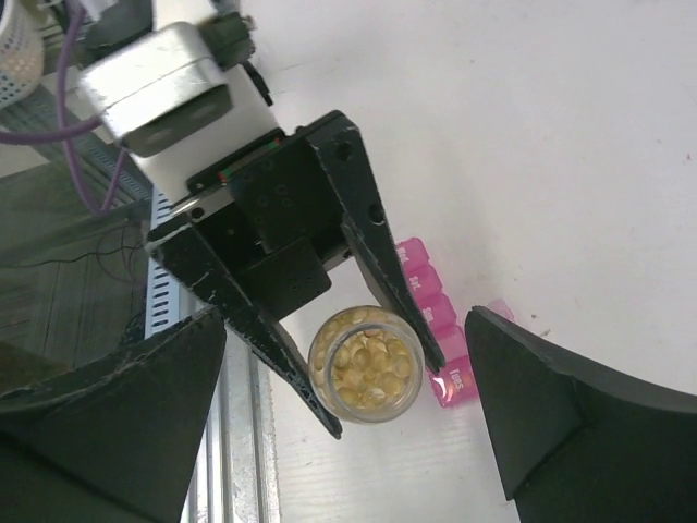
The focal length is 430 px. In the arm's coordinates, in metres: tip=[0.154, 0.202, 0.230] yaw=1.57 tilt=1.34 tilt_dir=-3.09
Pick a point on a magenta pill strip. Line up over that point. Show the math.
Magenta pill strip: at (453, 386)
Going straight down, the gripper lands at: (353, 325)
Offset right in the image: about 0.038 m
Offset up in the image: about 0.008 m (as if seen from straight overhead; perspective puts the point's pixel below the landing spot)
Image right, in the arm's axes = (cos(yaw), sin(yaw)) = (cos(1.57), sin(1.57)) = (0.001, 1.000)
Image up, in the arm's axes = (-sin(yaw), cos(yaw)) = (-1.000, 0.001)
Move = offset right * image right + offset up * image up = 0.038 * (0.001, 1.000) + 0.008 * (-1.000, 0.001) = (-0.008, 0.038) m
New position = tip + move = (0.154, 0.202) + (-0.008, 0.038) = (0.146, 0.240) m
Distance to move = sqrt((-0.008)^2 + 0.038^2) = 0.039 m
Lined up before the move (within 0.02 m)? 0.039 >= 0.02, so no
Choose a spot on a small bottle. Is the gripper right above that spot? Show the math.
Small bottle: at (366, 353)
Going straight down, the gripper lands at: (353, 325)
Offset right in the image: about 0.005 m
Offset up in the image: about -0.010 m
Image right, in the arm's axes = (cos(yaw), sin(yaw)) = (cos(1.57), sin(1.57)) = (0.001, 1.000)
Image up, in the arm's axes = (-sin(yaw), cos(yaw)) = (-1.000, 0.001)
Move = offset right * image right + offset up * image up = 0.005 * (0.001, 1.000) + (-0.010) * (-1.000, 0.001) = (0.010, 0.005) m
New position = tip + move = (0.154, 0.202) + (0.010, 0.005) = (0.164, 0.207) m
Distance to move = sqrt(0.010^2 + 0.005^2) = 0.011 m
Lined up (within 0.02 m)? 0.011 < 0.02, so yes
